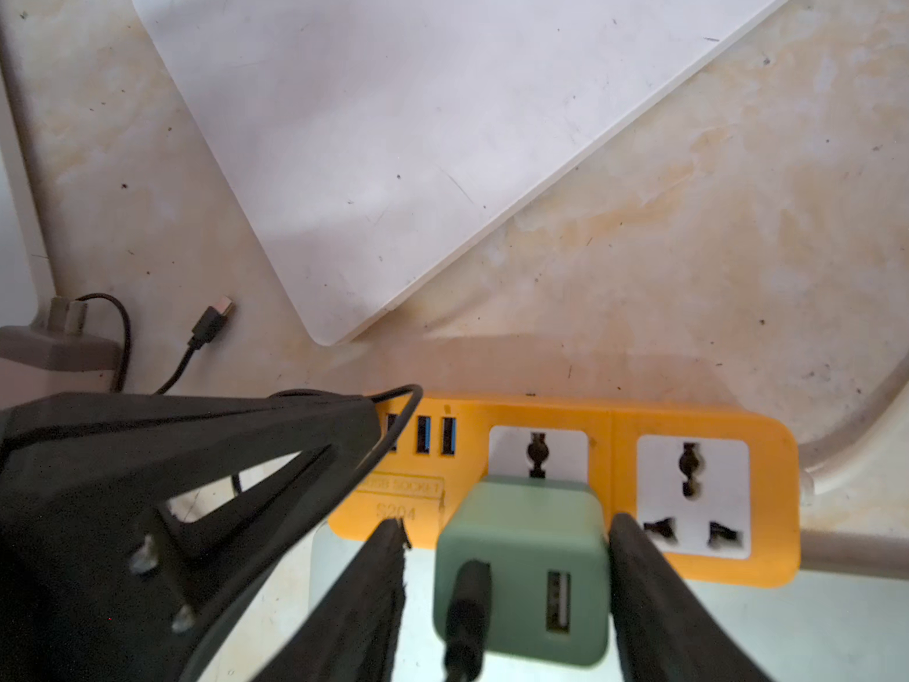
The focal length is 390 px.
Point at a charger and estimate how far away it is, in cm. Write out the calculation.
Pixel: (525, 526)
Edges: (435, 569), (609, 572)
Span in the image = √((609 - 435)² + (572 - 569)²) = 174 px
True span ≈ 3.9 cm
Distance = focal length · true span / span in the image = 390 · 3.9 / 174 = 8.7 cm
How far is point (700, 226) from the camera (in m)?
0.162
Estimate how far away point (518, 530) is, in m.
0.092
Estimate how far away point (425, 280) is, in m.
0.170
